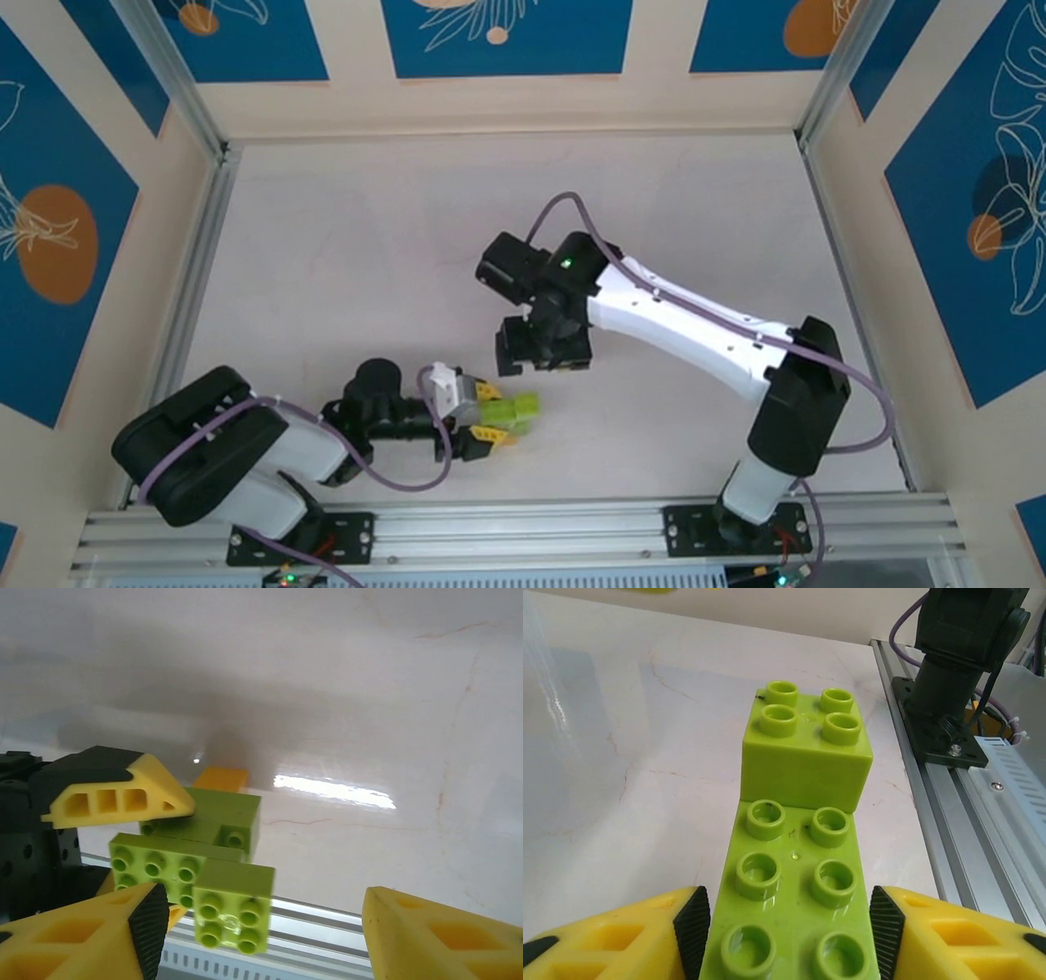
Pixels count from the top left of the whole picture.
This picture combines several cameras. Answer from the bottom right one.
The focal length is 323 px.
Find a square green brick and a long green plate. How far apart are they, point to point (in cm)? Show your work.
Square green brick: pixel (804, 759), depth: about 7.9 cm
Long green plate: pixel (792, 874), depth: about 7.1 cm
Difference across the image: about 2.6 cm
Depth difference = 7.9 - 7.1 = 0.8 cm
Straight-line distance = sqrt(difference across the image^2 + depth difference^2) = sqrt(2.6^2 + 0.8^2) = 2.7 cm
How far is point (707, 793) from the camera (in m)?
0.241
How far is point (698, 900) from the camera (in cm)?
8.5
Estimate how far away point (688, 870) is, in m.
0.188
